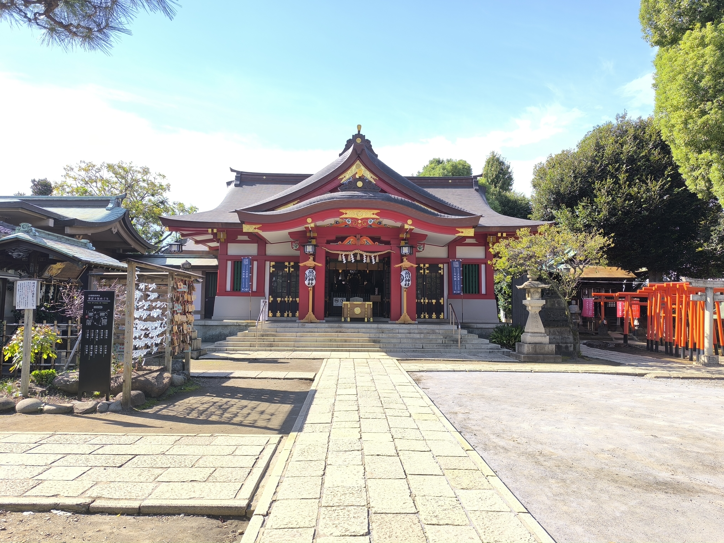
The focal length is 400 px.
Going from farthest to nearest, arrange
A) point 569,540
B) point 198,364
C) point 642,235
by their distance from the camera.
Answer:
1. point 642,235
2. point 198,364
3. point 569,540

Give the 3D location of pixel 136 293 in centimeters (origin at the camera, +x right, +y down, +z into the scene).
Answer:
(-389, 38, 696)

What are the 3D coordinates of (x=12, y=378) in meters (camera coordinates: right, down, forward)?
(-5.93, 1.82, 6.86)

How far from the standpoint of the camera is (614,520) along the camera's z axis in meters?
2.83

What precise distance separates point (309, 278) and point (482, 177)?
24.1m

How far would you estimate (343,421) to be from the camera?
5.02m

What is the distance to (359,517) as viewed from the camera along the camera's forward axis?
8.86 feet

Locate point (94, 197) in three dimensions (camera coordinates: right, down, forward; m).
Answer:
(-10.73, -2.95, 16.23)

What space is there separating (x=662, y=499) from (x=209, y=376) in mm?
7362

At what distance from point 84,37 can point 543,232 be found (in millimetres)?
12435

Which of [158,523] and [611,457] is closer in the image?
[158,523]

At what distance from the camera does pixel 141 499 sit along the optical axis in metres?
3.01

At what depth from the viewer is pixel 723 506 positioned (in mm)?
3072

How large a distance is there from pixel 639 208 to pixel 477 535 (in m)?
21.3

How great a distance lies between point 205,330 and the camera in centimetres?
1462

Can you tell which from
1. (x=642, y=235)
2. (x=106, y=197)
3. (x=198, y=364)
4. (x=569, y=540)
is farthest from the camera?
(x=642, y=235)

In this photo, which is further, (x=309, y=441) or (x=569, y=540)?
(x=309, y=441)

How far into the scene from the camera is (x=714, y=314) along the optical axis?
11977 mm

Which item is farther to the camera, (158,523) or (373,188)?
(373,188)

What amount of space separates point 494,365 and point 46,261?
398 inches

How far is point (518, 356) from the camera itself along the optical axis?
38.0ft

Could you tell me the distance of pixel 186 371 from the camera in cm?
783

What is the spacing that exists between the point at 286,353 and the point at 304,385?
4.34 meters
